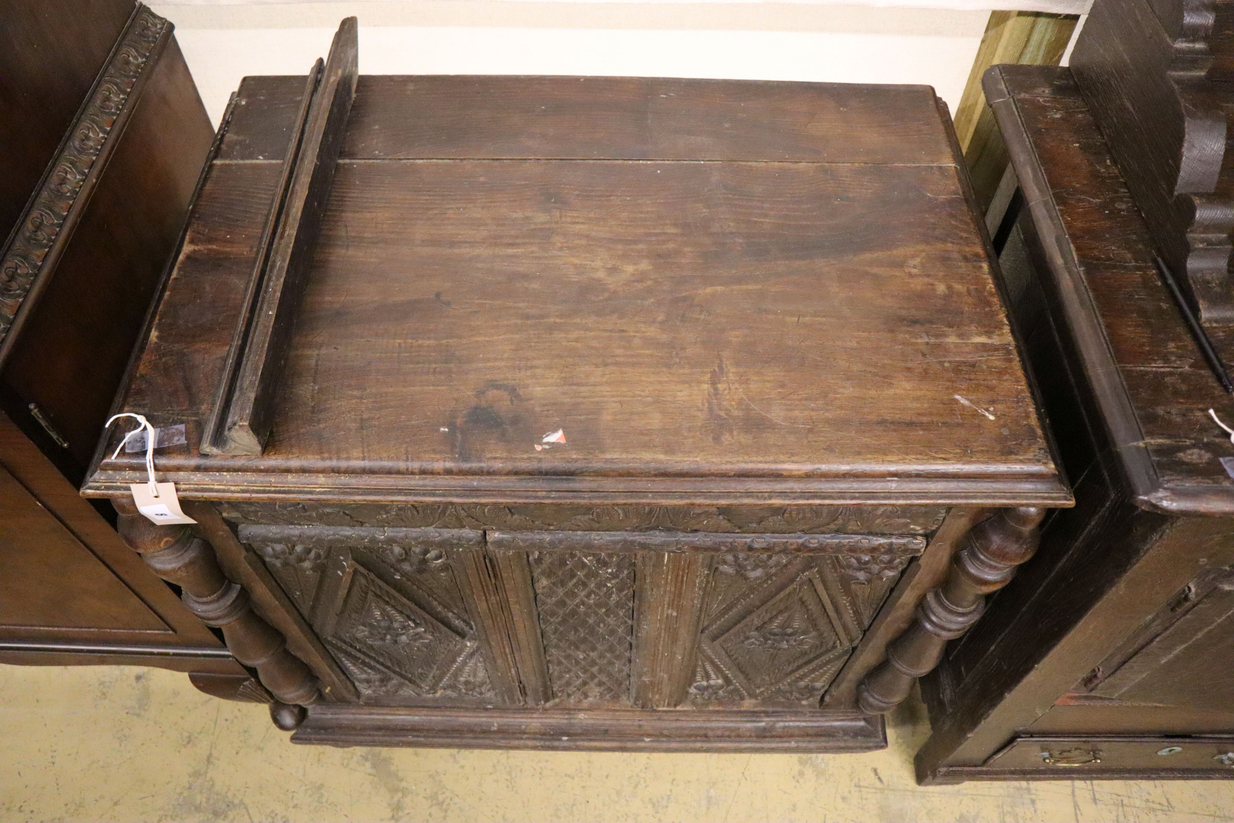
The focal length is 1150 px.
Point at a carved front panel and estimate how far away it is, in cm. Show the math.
Position in the image: (585, 608)
Edges: (284, 589), (871, 613)
Size in pixels = sqrt((871 - 284)^2 + (613 - 589)^2) = 587 px
Real size: about 69.8 cm
Depth = focal length * real size / size in pixels = 1150 * 69.8 / 587 = 136.7 cm
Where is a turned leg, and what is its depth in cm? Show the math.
Position in the image: (222, 608)
Edges: (124, 500), (309, 705)
Size in pixels = sqrt((309 - 124)^2 + (705 - 500)^2) = 276 px
Real size: about 31.3 cm
Depth = focal length * real size / size in pixels = 1150 * 31.3 / 276 = 130.4 cm
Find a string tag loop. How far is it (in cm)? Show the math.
Position in the image: (151, 489)
Edges: (125, 412), (169, 525)
Size in pixels = sqrt((169 - 125)^2 + (525 - 412)^2) = 121 px
Real size: about 11.6 cm
Depth = focal length * real size / size in pixels = 1150 * 11.6 / 121 = 110.2 cm
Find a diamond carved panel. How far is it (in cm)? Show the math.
Position in the image: (785, 623)
Edges: (686, 700), (908, 557)
Size in pixels = sqrt((908 - 686)^2 + (700 - 557)^2) = 264 px
Real size: about 31.9 cm
Depth = focal length * real size / size in pixels = 1150 * 31.9 / 264 = 139.0 cm
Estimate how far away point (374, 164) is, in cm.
132.3
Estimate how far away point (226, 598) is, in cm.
130.2
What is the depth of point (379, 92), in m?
1.404
